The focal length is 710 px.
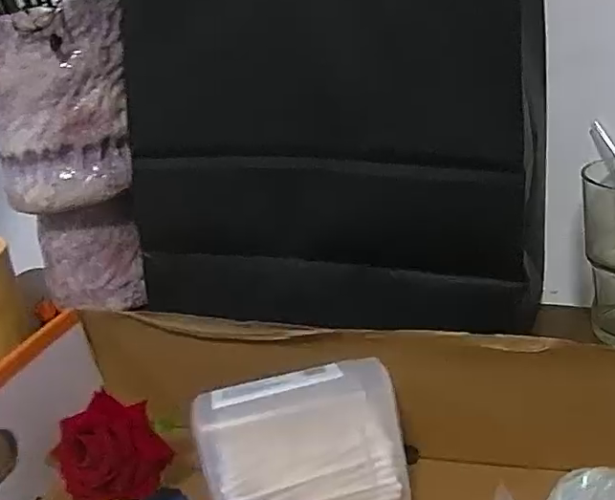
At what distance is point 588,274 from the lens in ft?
1.541

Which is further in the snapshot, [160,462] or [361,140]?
[361,140]

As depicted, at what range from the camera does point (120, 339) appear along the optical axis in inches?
15.07

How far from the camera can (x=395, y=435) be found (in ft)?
0.944

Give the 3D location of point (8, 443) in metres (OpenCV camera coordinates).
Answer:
(-0.153, 0.091, 0.325)

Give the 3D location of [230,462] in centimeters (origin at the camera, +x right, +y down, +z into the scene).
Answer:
(-3.3, 8.7, 28.6)

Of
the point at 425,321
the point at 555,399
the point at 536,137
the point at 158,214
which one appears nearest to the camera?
the point at 555,399

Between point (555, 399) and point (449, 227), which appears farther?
point (449, 227)

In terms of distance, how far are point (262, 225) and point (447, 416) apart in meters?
0.172

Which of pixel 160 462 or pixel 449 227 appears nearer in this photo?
pixel 160 462

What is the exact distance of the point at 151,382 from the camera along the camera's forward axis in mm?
386

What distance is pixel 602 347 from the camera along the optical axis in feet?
0.928

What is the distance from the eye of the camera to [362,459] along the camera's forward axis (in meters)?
0.288

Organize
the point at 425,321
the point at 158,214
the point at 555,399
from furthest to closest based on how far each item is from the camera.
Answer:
the point at 158,214 → the point at 425,321 → the point at 555,399

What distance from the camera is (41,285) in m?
0.591

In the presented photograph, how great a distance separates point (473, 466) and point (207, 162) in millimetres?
241

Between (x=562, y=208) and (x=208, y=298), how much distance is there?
0.246 metres

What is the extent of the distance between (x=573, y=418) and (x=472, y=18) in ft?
0.656

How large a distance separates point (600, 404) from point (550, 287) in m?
0.201

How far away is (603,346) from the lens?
0.283 meters

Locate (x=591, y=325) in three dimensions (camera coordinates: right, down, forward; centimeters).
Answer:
(18.7, 4.9, 44.2)

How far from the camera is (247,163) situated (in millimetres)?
426

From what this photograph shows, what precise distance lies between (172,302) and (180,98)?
137 mm
